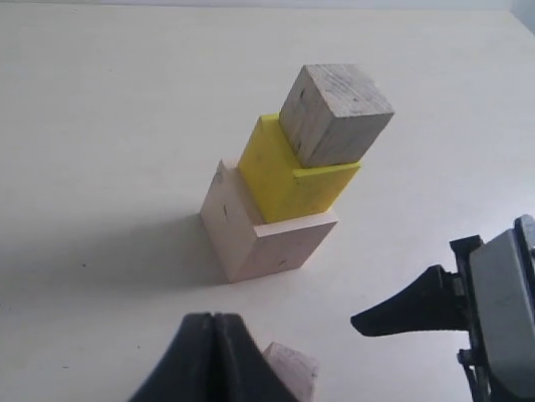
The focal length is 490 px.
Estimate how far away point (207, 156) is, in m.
0.529
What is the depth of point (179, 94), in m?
0.574
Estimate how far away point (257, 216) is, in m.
0.393
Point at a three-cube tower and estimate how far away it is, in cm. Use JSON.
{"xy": [290, 192], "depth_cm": 36.1}
